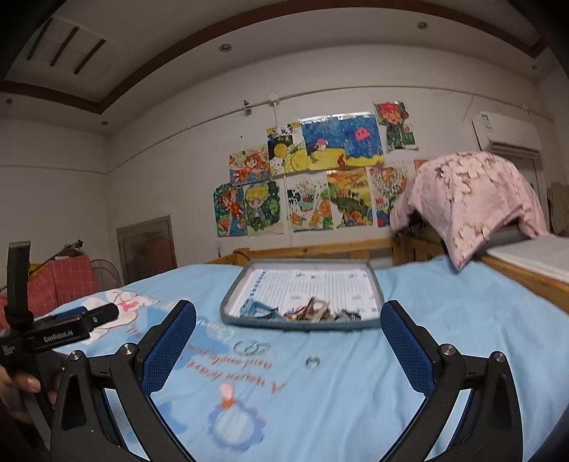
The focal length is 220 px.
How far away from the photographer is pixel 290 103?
4.378ft

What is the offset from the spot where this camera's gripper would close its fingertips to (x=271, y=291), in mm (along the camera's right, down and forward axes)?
(-38, 94, 415)

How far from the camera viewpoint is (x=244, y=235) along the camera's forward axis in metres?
1.513

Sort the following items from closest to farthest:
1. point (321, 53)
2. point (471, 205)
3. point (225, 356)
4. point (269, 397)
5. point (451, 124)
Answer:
point (269, 397) → point (225, 356) → point (471, 205) → point (451, 124) → point (321, 53)

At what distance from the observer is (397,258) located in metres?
1.216

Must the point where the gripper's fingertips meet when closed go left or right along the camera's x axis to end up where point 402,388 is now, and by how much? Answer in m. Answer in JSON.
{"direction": "right", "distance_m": 0.135}

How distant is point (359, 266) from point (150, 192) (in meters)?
1.912

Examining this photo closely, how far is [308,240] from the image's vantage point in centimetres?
140.8

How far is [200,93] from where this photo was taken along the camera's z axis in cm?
150.3

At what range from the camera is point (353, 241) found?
133.5cm

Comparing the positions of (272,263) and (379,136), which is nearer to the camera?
(272,263)

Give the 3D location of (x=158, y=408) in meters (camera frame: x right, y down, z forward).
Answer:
(-0.161, 0.212, 0.178)

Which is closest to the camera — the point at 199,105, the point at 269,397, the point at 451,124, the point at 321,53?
the point at 269,397

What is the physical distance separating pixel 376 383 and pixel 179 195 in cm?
181.6

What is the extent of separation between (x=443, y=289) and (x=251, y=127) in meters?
1.511

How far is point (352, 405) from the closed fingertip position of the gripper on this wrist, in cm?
18.1

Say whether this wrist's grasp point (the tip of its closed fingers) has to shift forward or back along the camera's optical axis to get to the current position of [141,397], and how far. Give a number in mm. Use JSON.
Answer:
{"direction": "back", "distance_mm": 89}

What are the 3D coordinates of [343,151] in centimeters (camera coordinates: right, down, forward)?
(36.4, -56.9, 128.9)

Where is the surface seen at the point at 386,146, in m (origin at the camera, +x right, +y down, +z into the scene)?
(0.642, -0.603, 1.217)

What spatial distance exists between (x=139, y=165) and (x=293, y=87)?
163.0 centimetres

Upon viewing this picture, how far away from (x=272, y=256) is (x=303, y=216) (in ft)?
1.075

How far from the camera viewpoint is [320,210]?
136.7cm

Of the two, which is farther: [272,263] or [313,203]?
[313,203]

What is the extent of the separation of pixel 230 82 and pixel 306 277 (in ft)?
5.603

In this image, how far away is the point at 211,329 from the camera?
0.416 metres

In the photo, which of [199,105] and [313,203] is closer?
[313,203]

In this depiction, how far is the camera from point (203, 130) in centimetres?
152.2
